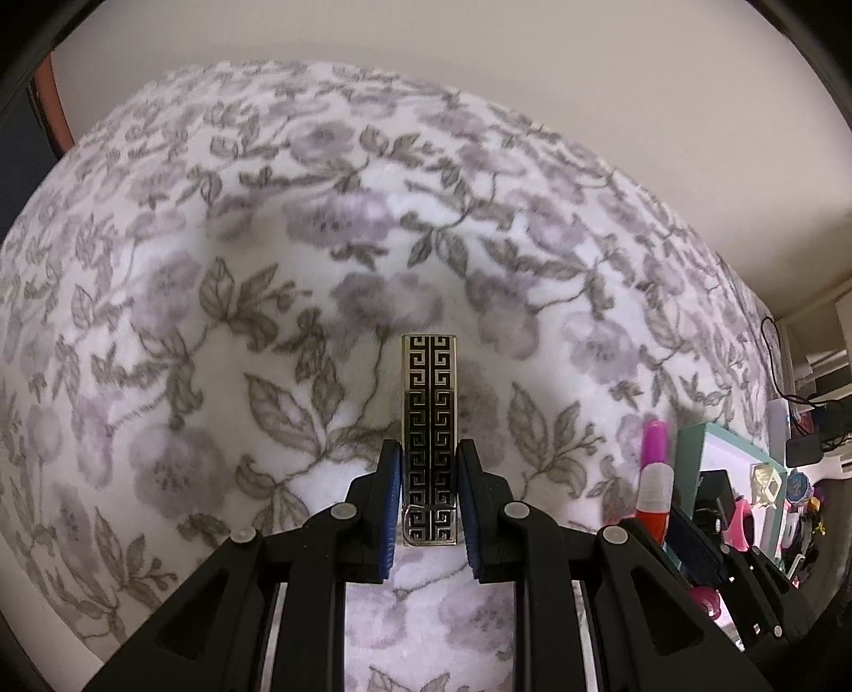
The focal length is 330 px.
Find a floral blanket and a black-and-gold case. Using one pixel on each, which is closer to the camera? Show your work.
Floral blanket: pixel (213, 277), depth ~ 17.6 cm
Black-and-gold case: pixel (428, 405), depth ~ 11.7 cm
Depths: 11.7 < 17.6
Closer: black-and-gold case
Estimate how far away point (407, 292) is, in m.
0.200
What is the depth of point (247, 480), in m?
0.149
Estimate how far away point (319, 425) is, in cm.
16.7
